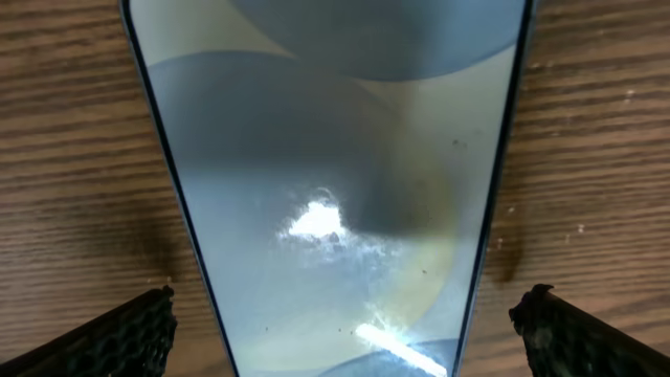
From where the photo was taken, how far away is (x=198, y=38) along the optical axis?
2.77 inches

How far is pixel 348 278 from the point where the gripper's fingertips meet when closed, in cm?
1.1

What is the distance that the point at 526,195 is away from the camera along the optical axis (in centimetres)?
8.9

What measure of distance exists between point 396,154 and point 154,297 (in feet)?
0.235

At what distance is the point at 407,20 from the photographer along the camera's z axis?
6.9 centimetres

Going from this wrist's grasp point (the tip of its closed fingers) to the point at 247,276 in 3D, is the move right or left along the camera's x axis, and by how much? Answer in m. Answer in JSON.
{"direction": "left", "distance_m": 0.025}

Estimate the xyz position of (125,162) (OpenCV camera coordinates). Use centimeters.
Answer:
(-5.3, -0.7, 8.5)

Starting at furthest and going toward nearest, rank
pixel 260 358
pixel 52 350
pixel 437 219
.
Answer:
pixel 260 358 → pixel 437 219 → pixel 52 350

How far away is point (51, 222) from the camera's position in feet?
0.311

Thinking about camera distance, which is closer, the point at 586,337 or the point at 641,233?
the point at 586,337

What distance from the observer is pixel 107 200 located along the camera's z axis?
9.1 cm

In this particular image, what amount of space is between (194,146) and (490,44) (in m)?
0.071

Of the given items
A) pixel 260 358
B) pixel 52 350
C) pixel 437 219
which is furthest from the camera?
pixel 260 358

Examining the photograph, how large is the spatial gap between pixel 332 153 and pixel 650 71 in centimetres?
7.3

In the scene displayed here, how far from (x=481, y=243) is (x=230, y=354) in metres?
0.093

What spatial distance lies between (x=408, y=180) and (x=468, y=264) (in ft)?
0.114

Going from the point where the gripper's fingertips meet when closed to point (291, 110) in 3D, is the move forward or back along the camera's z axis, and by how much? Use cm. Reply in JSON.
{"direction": "back", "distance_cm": 1.8}

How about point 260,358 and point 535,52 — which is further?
point 260,358

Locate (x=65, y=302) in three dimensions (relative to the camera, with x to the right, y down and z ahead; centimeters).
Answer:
(-8.9, 3.7, 11.0)

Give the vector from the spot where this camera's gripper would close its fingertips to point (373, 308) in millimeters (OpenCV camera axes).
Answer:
(13, 4, 12)

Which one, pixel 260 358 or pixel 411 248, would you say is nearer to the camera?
pixel 411 248

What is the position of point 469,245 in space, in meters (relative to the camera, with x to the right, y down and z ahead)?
(0.038, 0.016, 0.096)

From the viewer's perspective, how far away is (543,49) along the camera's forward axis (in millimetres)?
72

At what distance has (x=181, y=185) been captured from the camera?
0.088 m

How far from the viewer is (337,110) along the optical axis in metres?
0.077

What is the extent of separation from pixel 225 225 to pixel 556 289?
103 mm

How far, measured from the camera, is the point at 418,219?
0.300 ft
